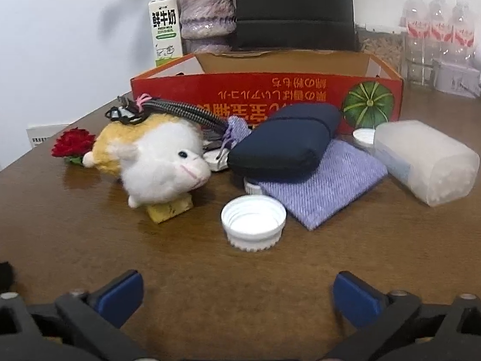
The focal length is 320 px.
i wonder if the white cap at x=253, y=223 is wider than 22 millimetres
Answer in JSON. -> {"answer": true}
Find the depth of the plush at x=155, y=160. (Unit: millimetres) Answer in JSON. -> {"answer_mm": 209}
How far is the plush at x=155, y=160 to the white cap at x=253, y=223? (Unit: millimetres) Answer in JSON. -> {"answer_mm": 79}
